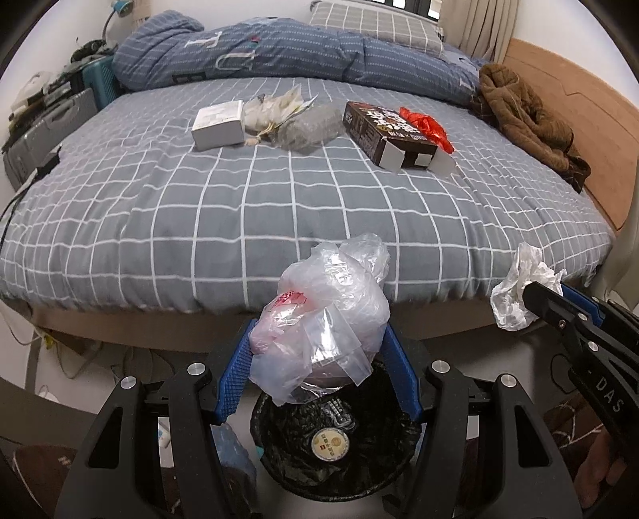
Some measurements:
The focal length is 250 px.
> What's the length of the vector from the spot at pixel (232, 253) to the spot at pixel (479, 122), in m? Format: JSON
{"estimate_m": 1.061}
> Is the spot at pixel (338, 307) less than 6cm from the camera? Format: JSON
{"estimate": false}
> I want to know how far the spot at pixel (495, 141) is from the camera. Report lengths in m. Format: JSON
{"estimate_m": 0.538}
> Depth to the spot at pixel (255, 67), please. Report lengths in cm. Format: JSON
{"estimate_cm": 66.1}
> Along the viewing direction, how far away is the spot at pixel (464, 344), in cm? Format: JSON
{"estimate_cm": 68.2}
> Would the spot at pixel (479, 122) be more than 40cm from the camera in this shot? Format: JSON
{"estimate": true}
